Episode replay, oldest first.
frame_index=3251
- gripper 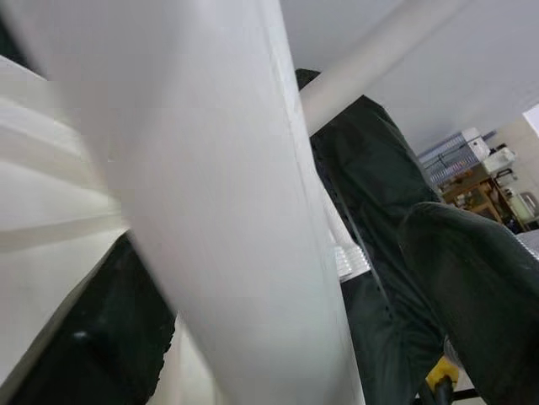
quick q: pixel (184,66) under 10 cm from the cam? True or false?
True.
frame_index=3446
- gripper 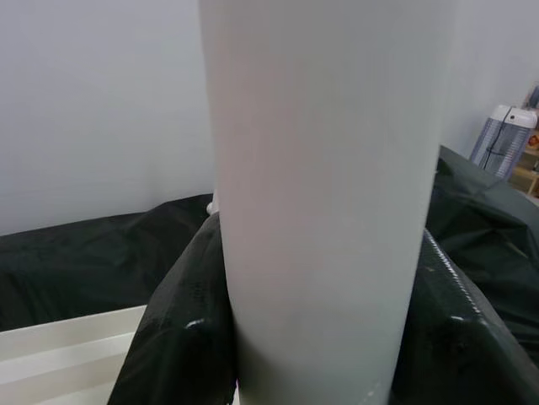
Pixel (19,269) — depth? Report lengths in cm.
I'd say 42.8 cm.
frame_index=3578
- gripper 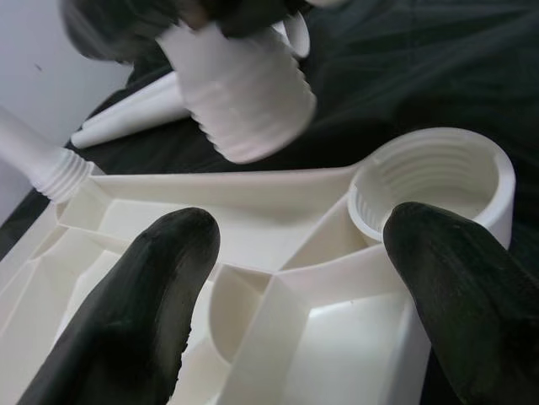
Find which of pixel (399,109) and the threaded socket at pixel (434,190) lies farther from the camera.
Probably pixel (399,109).
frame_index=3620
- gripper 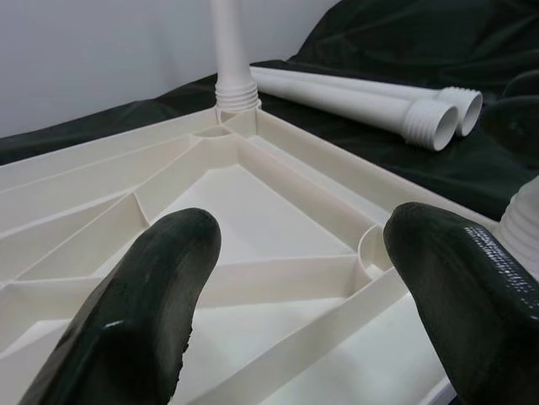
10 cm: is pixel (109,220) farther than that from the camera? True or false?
True.
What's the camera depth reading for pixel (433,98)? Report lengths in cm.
Close to 35.8 cm.
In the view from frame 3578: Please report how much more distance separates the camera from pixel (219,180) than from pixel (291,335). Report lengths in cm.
Roughly 6.1 cm farther from the camera.
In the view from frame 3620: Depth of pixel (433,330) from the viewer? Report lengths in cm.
Depth: 7.8 cm.
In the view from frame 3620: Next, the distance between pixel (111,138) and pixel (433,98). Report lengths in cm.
Somewhere around 33.9 cm.
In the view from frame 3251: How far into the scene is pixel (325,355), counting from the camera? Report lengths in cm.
Around 6.6 cm.
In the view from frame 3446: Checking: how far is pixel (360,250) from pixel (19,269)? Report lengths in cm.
I'd say 50.7 cm.
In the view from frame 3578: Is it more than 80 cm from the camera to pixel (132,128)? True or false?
False.
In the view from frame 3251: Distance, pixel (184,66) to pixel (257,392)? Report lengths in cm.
The distance is about 6.0 cm.
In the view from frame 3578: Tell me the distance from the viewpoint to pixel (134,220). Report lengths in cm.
24.7 cm, roughly.
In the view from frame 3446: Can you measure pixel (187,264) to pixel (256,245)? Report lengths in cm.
1.8 cm or so.
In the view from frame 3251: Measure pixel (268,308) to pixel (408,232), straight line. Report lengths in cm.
Around 4.7 cm.
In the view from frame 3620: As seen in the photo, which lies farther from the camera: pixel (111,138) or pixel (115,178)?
Pixel (111,138), it's more distant.
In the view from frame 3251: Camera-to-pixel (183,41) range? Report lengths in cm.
Its depth is about 5.5 cm.
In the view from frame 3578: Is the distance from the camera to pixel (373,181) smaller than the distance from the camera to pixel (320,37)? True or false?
True.
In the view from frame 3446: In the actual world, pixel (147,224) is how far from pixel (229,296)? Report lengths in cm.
About 52.2 cm.
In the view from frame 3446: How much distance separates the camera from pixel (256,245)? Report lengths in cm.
About 5.5 cm.
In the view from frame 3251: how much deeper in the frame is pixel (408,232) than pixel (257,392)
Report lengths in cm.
By about 2.5 cm.
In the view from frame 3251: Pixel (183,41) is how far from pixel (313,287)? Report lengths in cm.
Roughly 5.0 cm.
